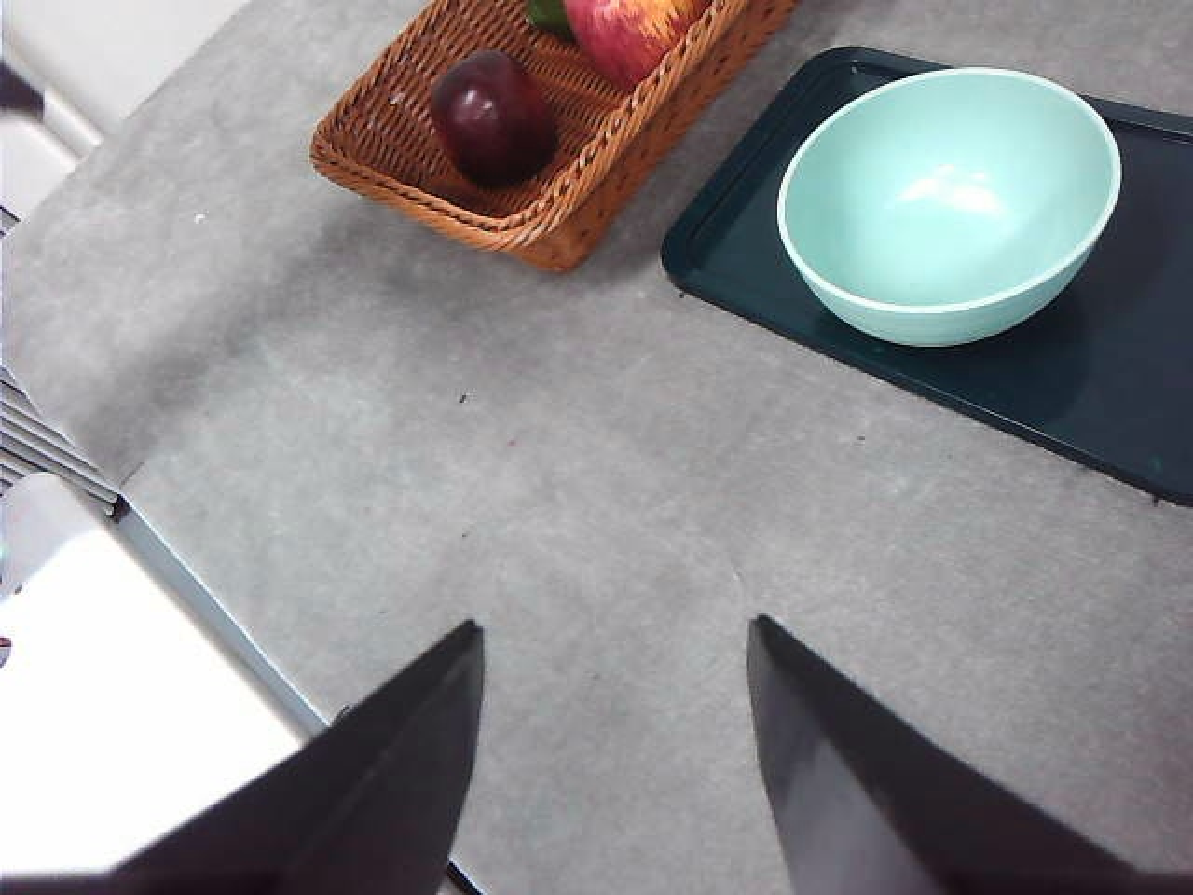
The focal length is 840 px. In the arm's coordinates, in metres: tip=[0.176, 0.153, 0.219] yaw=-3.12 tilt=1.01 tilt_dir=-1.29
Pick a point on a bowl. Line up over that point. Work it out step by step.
Bowl: pixel (947, 204)
Going straight down, the gripper lands at: (835, 846)
Offset right in the picture ≈ 0.087 m
Offset up in the picture ≈ 0.251 m
Picture right, in the arm's axes = (cos(yaw), sin(yaw)) = (cos(-3.12), sin(-3.12)) = (-1.000, -0.022)
Picture up, in the arm's axes = (-sin(yaw), cos(yaw)) = (0.022, -1.000)
Move = offset right × picture right + offset up × picture up = 0.087 × (-1.000, -0.022) + 0.251 × (0.022, -1.000) = (-0.081, -0.253) m
Target = tip + move = (0.176, 0.153) + (-0.081, -0.253) = (0.095, -0.100) m
Distance to move = √((-0.081)² + (-0.253)²) = 0.266 m
Lined up before the move (within 0.02 m)? 0.266 ≥ 0.02, so no
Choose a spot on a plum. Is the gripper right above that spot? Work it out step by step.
Plum: pixel (493, 116)
Going straight down, the gripper lands at: (835, 846)
Offset right in the picture ≈ -0.117 m
Offset up in the picture ≈ 0.343 m
Picture right, in the arm's axes = (cos(yaw), sin(yaw)) = (cos(-3.12), sin(-3.12)) = (-1.000, -0.022)
Picture up, in the arm's axes = (-sin(yaw), cos(yaw)) = (0.022, -1.000)
Move = offset right × picture right + offset up × picture up = -0.117 × (-1.000, -0.022) + 0.343 × (0.022, -1.000) = (0.125, -0.340) m
Target = tip + move = (0.176, 0.153) + (0.125, -0.340) = (0.301, -0.187) m
Distance to move = √(0.125² + (-0.340)²) = 0.362 m
Lined up (within 0.02 m)? 0.362 ≥ 0.02, so no
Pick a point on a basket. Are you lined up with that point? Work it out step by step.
Basket: pixel (558, 215)
Going straight down, the gripper lands at: (835, 846)
Offset right in the picture ≈ -0.076 m
Offset up in the picture ≈ 0.252 m
Picture right, in the arm's axes = (cos(yaw), sin(yaw)) = (cos(-3.12), sin(-3.12)) = (-1.000, -0.022)
Picture up, in the arm's axes = (-sin(yaw), cos(yaw)) = (0.022, -1.000)
Move = offset right × picture right + offset up × picture up = -0.076 × (-1.000, -0.022) + 0.252 × (0.022, -1.000) = (0.082, -0.250) m
Target = tip + move = (0.176, 0.153) + (0.082, -0.250) = (0.258, -0.097) m
Distance to move = √(0.082² + (-0.250)²) = 0.263 m
Lined up (within 0.02 m)? 0.263 ≥ 0.02, so no
